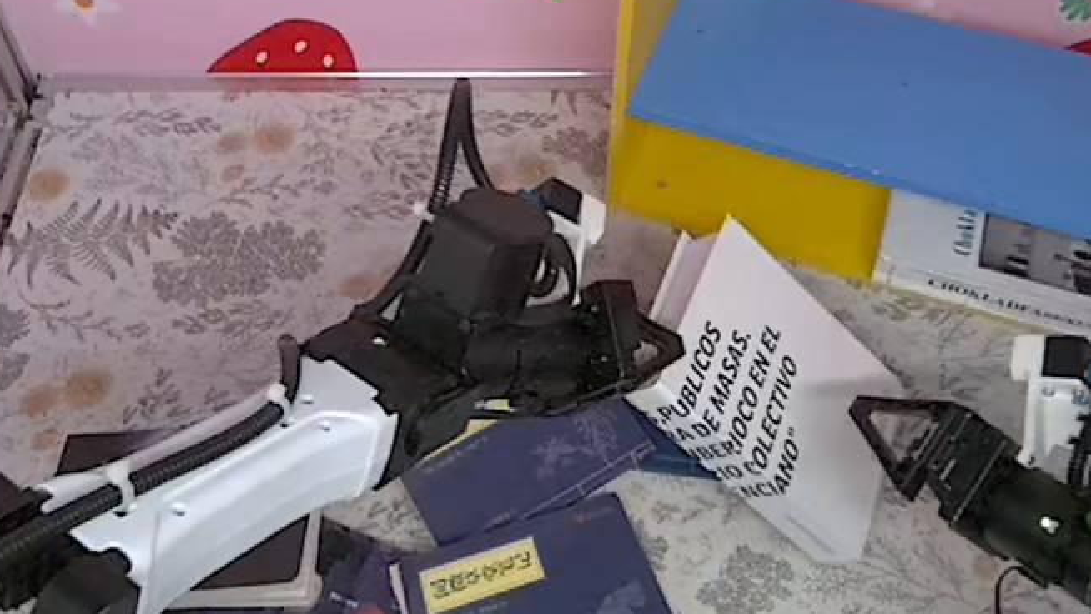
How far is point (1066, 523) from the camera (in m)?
0.731
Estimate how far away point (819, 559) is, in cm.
90.9
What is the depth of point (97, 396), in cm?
101.4
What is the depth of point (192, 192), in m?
1.156
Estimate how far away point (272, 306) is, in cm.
107.4
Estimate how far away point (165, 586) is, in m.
0.506
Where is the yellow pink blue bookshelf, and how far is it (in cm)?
(774, 107), 103.8 cm
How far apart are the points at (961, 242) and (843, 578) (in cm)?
31.7
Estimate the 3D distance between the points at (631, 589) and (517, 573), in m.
0.085
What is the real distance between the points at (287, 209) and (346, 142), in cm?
9.5
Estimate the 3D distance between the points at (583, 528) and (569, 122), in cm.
43.8
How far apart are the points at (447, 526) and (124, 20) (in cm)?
62.3
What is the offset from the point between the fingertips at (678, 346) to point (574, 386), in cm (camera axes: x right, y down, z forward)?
-7.3, 1.5, -8.0
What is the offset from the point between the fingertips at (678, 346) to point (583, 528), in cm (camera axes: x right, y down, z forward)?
-6.1, 14.9, 9.2
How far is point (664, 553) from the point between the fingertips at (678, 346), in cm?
19.2
